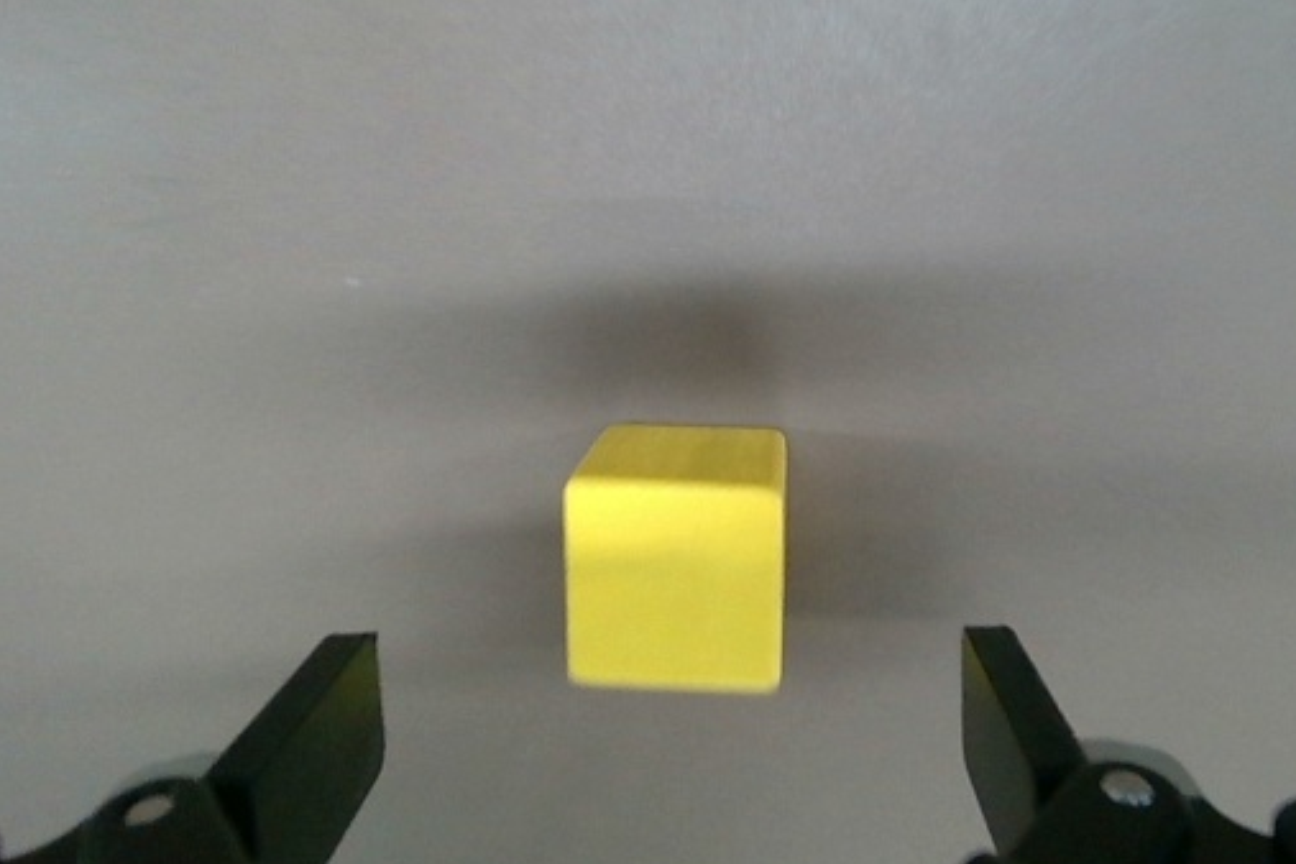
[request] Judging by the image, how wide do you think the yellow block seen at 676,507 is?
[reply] 50 millimetres
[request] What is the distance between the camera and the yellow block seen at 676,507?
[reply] 222 millimetres
